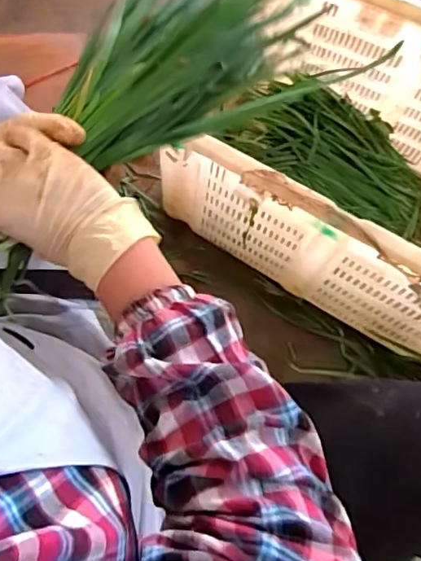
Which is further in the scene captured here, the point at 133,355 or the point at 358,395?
the point at 358,395

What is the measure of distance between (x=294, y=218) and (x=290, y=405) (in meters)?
0.455

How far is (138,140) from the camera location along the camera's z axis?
0.404m

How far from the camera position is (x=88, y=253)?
14.12 inches

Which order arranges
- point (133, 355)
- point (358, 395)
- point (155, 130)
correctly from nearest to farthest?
point (133, 355), point (155, 130), point (358, 395)

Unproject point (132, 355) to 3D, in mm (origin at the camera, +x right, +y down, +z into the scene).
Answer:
(-49, 41, 324)

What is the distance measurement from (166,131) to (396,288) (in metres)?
0.472

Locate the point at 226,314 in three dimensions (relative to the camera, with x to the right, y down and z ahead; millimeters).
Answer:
(9, 18, 354)

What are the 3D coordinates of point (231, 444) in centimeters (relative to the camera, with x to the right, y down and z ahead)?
(0.9, 8.1, 30.1)

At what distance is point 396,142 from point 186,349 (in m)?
0.879

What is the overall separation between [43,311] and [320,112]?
0.722 metres

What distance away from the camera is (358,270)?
76.9 cm

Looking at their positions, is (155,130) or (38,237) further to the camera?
(155,130)

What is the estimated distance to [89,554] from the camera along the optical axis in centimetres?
25.0

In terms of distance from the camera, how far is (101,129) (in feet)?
1.308

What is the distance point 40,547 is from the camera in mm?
224

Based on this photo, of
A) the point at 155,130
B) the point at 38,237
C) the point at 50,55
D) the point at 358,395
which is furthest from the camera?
the point at 50,55

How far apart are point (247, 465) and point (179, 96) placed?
0.277m

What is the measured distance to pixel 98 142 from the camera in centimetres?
39.5

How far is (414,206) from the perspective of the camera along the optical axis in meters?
1.046

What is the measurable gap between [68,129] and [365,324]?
656 millimetres

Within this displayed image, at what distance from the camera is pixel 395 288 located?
0.760m
